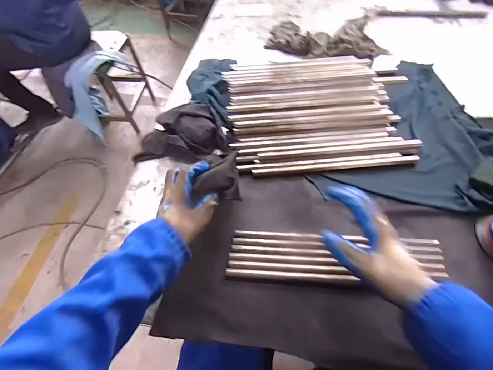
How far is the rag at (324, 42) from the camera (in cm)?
83.7
